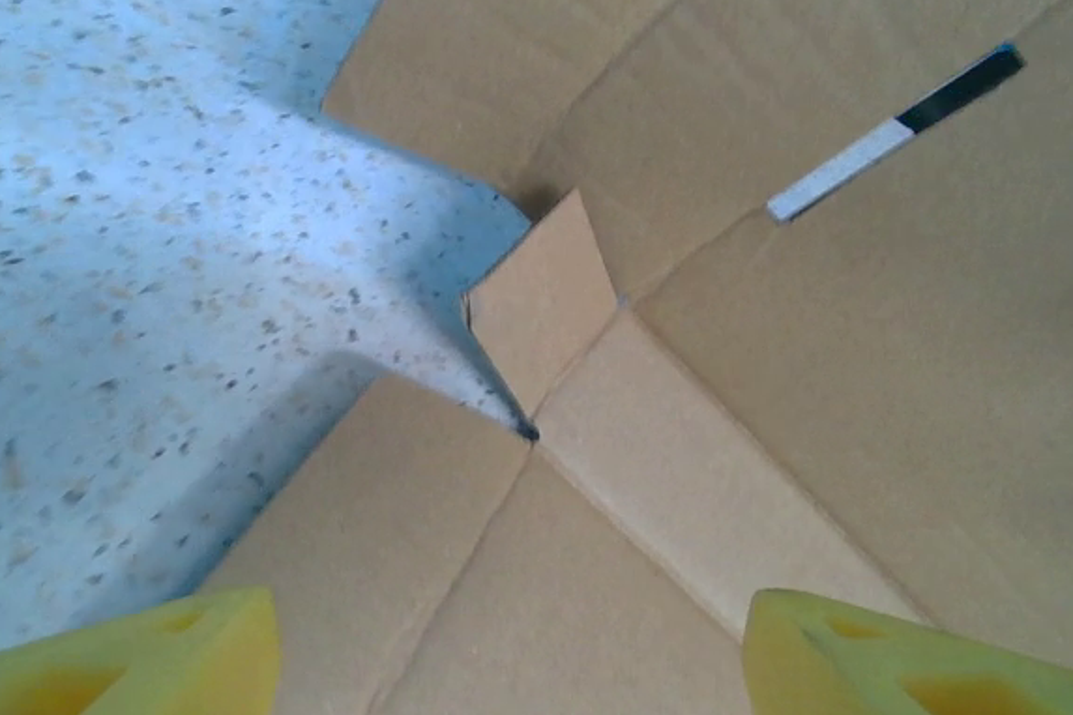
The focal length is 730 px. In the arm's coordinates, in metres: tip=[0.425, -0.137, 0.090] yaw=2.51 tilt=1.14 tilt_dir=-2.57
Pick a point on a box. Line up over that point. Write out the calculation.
Box: at (485, 629)
Spot straight below the gripper: (274, 681)
Gap right in the picture ≈ 0.050 m
Gap up in the picture ≈ 0.016 m
Picture right, in the arm's axes = (cos(yaw), sin(yaw)) = (cos(2.51), sin(2.51)) = (-0.807, 0.590)
Picture up, in the arm's axes = (-sin(yaw), cos(yaw)) = (-0.590, -0.807)
Move = gap right · picture right + gap up · picture up = 0.050 · (-0.807, 0.590) + 0.016 · (-0.590, -0.807) = (-0.050, 0.017) m
Target = tip + move = (0.425, -0.137) + (-0.050, 0.017) = (0.375, -0.120) m
Length of the move = √((-0.050)² + 0.017²) = 0.053 m
Lined up before moving (within 0.02 m)? 0.053 ≥ 0.02, so no
